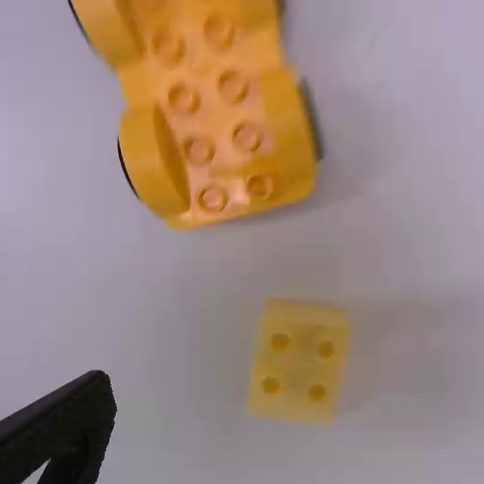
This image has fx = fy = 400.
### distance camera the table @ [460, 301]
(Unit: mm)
Roughly 160 mm from the viewpoint.

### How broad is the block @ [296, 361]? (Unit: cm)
Approximately 3 cm.

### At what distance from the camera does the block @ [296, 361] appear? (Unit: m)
It's 0.14 m away.

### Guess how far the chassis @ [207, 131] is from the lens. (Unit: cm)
Close to 12 cm.

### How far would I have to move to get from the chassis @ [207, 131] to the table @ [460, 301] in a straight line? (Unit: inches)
They're about 5 in apart.

